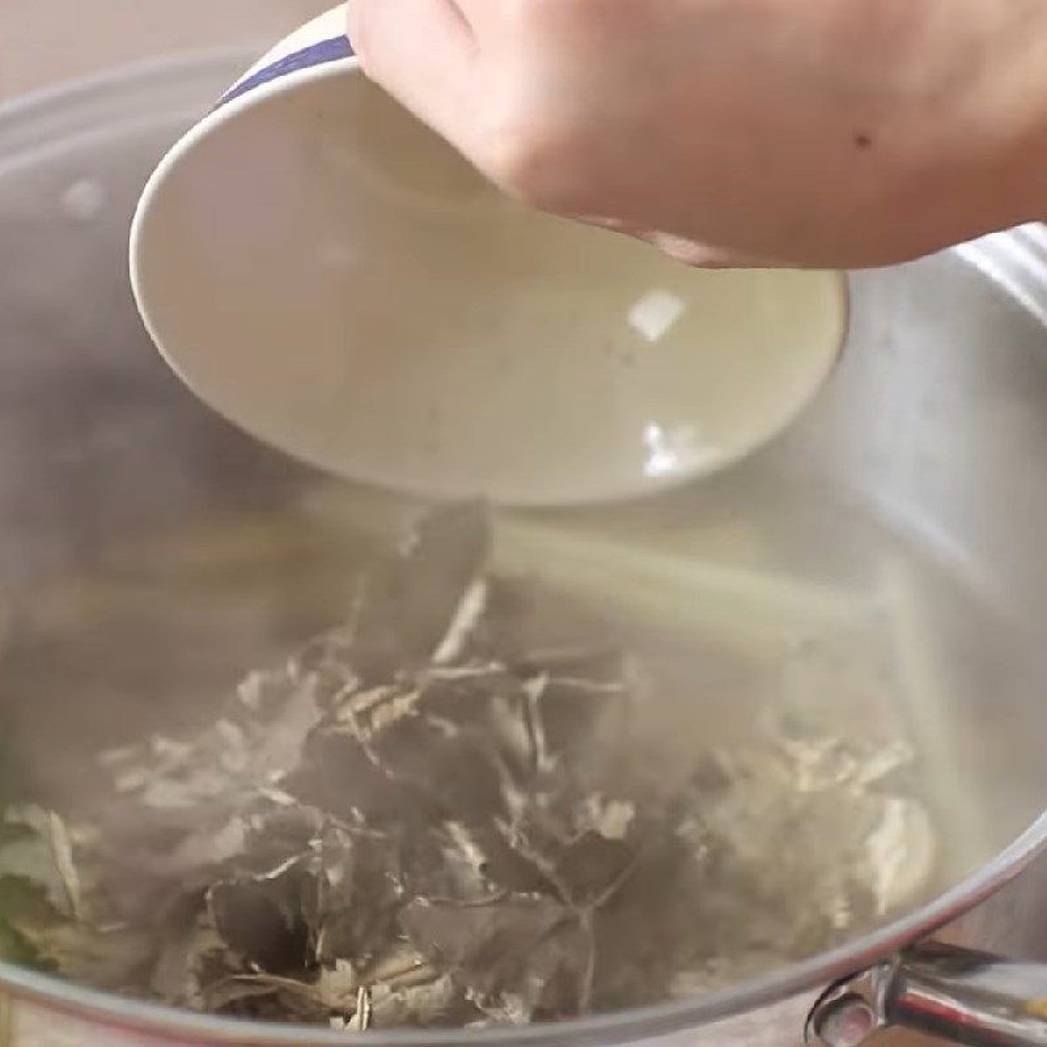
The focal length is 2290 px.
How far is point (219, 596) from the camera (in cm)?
42.9
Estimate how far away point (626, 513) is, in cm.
42.2
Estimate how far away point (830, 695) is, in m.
0.42
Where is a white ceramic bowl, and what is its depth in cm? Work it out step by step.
Position in the image: (450, 309)
Edges: (141, 204), (791, 419)
Span in pixels = √((791 − 141)² + (419 − 204)²) = 685 px
Physical span ≈ 11.5 cm
Distance from the camera = focal length × physical span ÷ span in pixels = 2290 × 11.5 ÷ 685 = 38.4 cm
